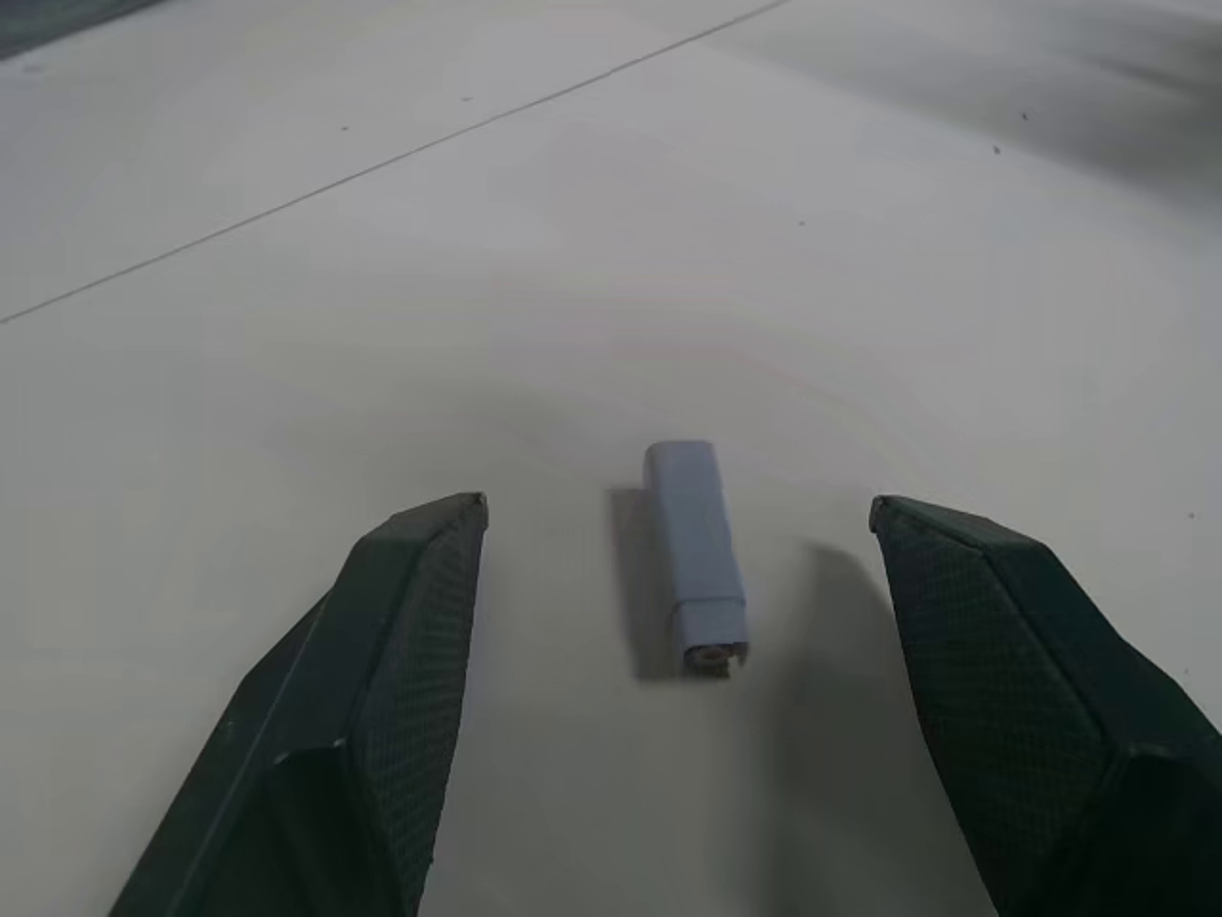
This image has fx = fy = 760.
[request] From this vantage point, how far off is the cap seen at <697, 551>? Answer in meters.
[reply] 0.097 m
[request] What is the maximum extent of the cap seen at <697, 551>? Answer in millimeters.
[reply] 33 mm
